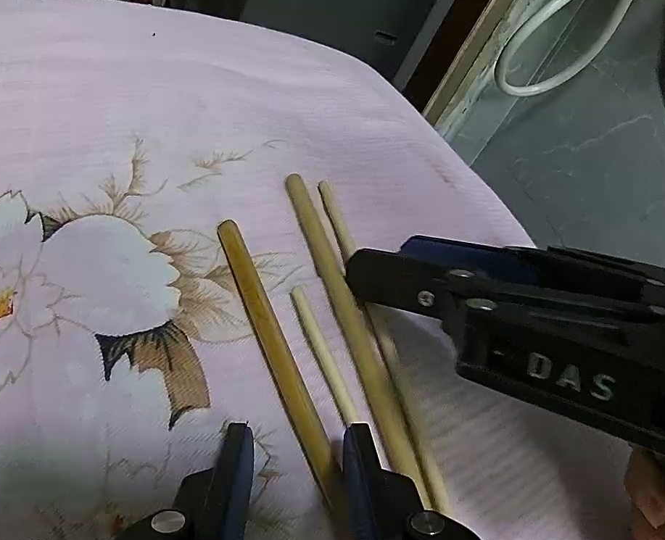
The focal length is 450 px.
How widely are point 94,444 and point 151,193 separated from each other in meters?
0.099

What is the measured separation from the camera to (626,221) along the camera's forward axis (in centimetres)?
62.9

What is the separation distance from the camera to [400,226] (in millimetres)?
210

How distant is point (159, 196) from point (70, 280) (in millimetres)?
52

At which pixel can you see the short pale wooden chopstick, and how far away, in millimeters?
(324, 349), 145 millimeters

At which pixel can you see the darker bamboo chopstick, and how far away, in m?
(274, 343), 0.138 m

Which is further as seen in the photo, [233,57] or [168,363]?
[233,57]

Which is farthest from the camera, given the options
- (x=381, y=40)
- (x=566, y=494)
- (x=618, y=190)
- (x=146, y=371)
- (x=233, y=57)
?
(x=381, y=40)

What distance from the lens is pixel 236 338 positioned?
0.445 feet

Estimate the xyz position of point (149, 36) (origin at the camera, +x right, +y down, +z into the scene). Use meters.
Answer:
(-0.111, -0.154, 0.240)

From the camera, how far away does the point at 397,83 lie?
45.34 inches

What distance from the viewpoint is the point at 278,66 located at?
285 millimetres

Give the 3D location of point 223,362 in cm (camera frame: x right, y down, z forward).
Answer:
(-3.2, 2.7, 12.8)

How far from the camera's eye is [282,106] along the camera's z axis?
0.808 ft

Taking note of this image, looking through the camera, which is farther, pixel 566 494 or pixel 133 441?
pixel 566 494

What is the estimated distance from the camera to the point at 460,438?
14.3 centimetres

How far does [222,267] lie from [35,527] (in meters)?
0.103

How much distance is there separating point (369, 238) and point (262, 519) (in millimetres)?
127

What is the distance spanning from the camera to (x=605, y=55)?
632 millimetres
